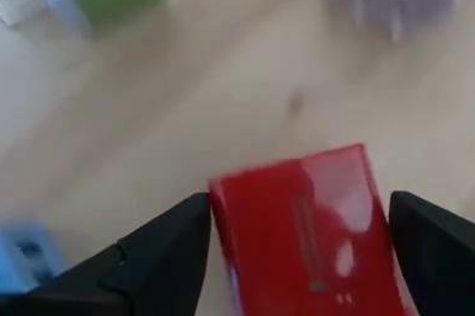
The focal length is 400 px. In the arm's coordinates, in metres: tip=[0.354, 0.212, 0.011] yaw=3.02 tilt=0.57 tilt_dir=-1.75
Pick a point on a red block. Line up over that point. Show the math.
Red block: pixel (300, 221)
Where the gripper would land: (306, 209)
Offset right in the image ~ -0.003 m
Offset up in the image ~ -0.003 m
Image right, in the arm's axes = (cos(yaw), sin(yaw)) = (cos(3.02), sin(3.02)) = (-0.993, 0.121)
Image up, in the arm's axes = (-sin(yaw), cos(yaw)) = (-0.121, -0.993)
Move = offset right * image right + offset up * image up = -0.003 * (-0.993, 0.121) + (-0.003) * (-0.121, -0.993) = (0.003, 0.003) m
Goal = tip + move = (0.354, 0.212) + (0.003, 0.003) = (0.357, 0.215) m
Distance to move = sqrt(0.003**2 + 0.003**2) = 0.004 m
Lined up already (within 0.02 m)? 0.004 < 0.02, so yes
